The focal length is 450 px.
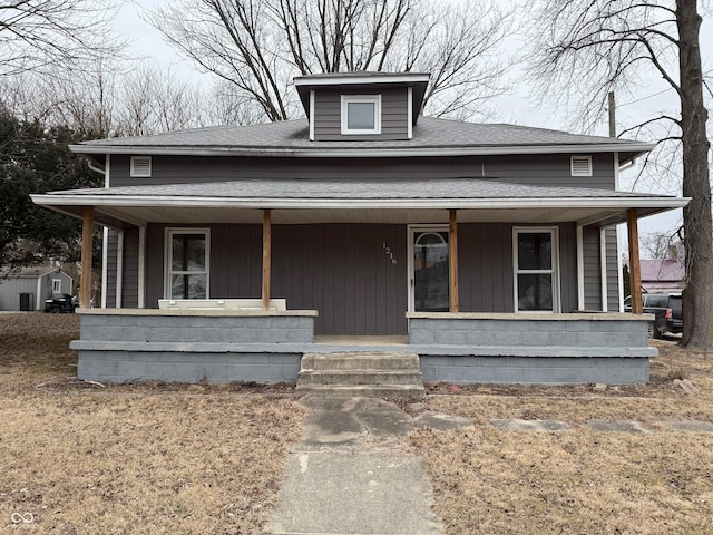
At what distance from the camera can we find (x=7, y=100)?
1252 cm

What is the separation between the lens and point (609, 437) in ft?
14.7

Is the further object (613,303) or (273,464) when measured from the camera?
(613,303)

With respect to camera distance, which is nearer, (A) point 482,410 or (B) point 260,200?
(A) point 482,410

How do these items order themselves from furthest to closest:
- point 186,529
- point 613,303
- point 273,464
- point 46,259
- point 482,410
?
1. point 46,259
2. point 613,303
3. point 482,410
4. point 273,464
5. point 186,529

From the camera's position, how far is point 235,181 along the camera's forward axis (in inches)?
350

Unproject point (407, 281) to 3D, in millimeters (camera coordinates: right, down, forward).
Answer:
(967, 266, 8609)

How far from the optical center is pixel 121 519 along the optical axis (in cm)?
289

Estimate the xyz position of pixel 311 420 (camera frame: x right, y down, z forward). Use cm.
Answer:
(-50, 169, 496)

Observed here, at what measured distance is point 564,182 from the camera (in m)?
8.80

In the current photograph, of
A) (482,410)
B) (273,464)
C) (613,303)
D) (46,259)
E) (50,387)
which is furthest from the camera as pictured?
(46,259)

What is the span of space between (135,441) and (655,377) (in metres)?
7.40

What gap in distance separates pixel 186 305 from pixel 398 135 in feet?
17.9

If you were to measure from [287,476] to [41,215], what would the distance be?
9629 millimetres

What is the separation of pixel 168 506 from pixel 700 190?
11.6 metres

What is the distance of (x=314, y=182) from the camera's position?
29.2 feet

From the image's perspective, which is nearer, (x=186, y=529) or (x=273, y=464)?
(x=186, y=529)

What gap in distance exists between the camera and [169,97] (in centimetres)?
2114

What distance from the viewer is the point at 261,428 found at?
4.68m

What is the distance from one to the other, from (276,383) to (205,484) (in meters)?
3.26

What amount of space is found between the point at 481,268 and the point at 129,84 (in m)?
18.9

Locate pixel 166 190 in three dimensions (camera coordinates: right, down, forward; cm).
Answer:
(-311, -127, 739)

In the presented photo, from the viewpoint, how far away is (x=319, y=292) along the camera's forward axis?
8641 millimetres
